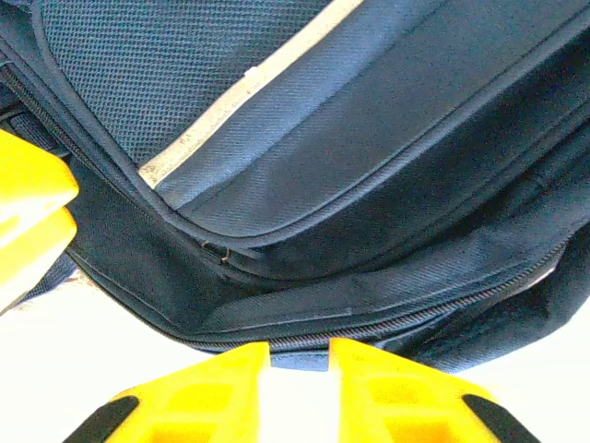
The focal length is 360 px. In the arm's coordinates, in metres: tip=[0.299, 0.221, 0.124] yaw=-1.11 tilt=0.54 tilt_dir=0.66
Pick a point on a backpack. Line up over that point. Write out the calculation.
Backpack: pixel (350, 185)
Spot straight below the gripper: (312, 327)
Error right in the image ≈ 0.014 m
Error up in the image ≈ 0.049 m
Image right, in the arm's axes = (cos(yaw), sin(yaw)) = (cos(-1.11), sin(-1.11)) = (0.445, -0.896)
Image up, in the arm's axes = (-sin(yaw), cos(yaw)) = (0.896, 0.445)
Move = error right · image right + error up · image up = 0.014 · (0.445, -0.896) + 0.049 · (0.896, 0.445) = (0.050, 0.009) m
Target = tip + move = (0.299, 0.221) + (0.050, 0.009) = (0.349, 0.230) m
Length of the move = √(0.050² + 0.009²) = 0.051 m
Lined up before the move (within 0.02 m)? 0.051 ≥ 0.02, so no
